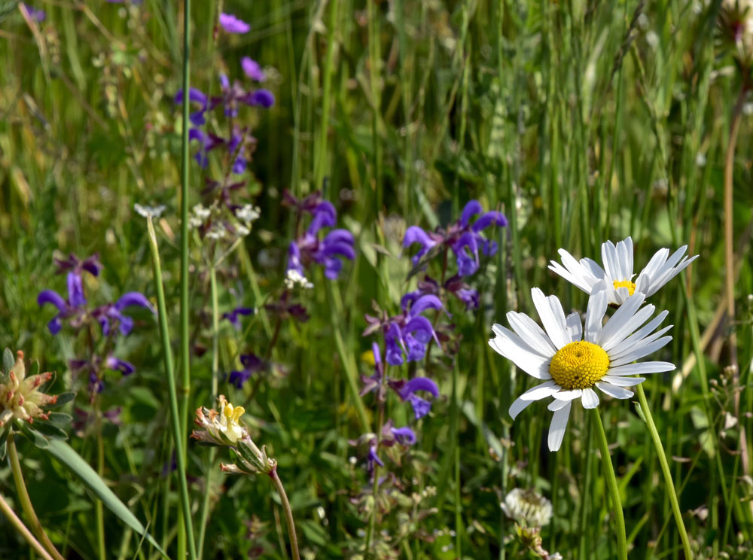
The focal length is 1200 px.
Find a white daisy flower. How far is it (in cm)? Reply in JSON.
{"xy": [580, 355], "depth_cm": 30.4}
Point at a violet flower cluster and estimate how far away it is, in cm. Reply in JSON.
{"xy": [89, 316], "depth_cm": 43.4}
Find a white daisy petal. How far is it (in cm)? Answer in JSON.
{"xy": [641, 369], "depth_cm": 29.4}
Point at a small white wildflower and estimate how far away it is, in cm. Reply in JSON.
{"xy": [527, 507], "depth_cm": 39.3}
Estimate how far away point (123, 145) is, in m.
0.515
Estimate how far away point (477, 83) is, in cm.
49.5
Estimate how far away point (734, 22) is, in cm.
44.8
